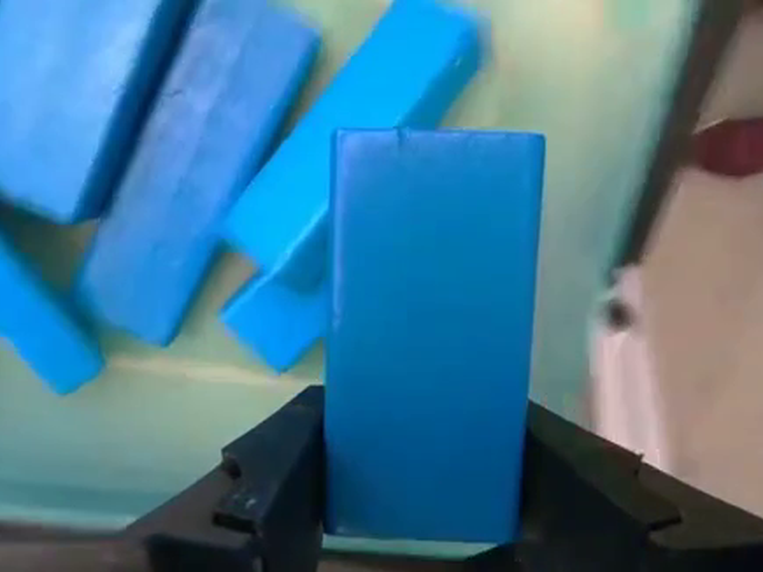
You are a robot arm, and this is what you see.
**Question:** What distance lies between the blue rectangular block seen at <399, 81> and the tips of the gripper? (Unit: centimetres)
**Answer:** Around 8.3 centimetres to the blue rectangular block seen at <399, 81>.

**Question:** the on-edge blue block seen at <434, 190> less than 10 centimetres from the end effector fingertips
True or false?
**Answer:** true

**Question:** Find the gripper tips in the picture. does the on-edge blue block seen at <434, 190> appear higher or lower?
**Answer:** In the picture, the on-edge blue block seen at <434, 190> appears higher than the gripper tips.

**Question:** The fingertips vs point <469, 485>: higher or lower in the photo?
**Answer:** In the photo, the fingertips appear higher than point <469, 485>.

